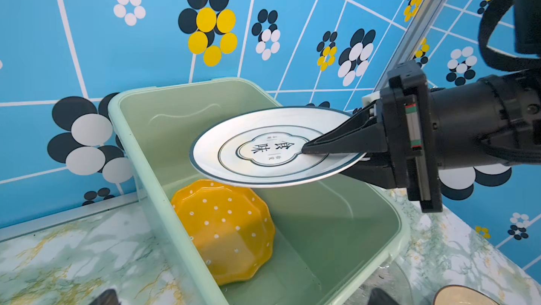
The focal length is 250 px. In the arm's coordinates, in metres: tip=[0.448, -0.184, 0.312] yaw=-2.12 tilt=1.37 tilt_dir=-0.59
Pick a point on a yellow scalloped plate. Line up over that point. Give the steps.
Yellow scalloped plate: at (224, 217)
Where the gripper would land: below the picture
Error right in the picture: about 0.026 m
Error up in the picture: about 0.254 m
Picture right, in the arm's axes = (cos(yaw), sin(yaw)) = (cos(-2.12), sin(-2.12)) = (-0.522, -0.853)
Picture up, in the arm's axes = (-sin(yaw), cos(yaw)) = (0.853, -0.522)
Move = error right * picture right + error up * picture up = 0.026 * (-0.522, -0.853) + 0.254 * (0.853, -0.522) = (0.203, -0.155) m
Goal = tip + move = (0.448, -0.184) + (0.203, -0.155) = (0.651, -0.339) m
Distance to move = sqrt(0.203^2 + (-0.155)^2) = 0.255 m
Lined up already (within 0.02 m)? 0.255 >= 0.02, so no
